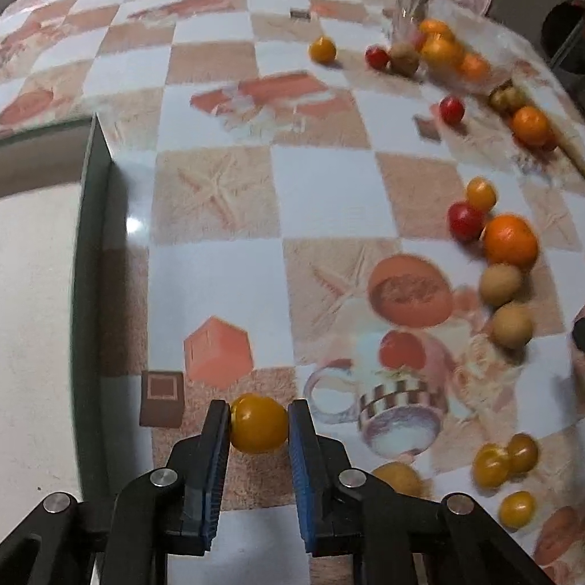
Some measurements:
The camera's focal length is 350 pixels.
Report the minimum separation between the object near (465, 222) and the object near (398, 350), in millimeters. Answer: 66 mm
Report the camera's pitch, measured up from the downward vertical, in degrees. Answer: 21°
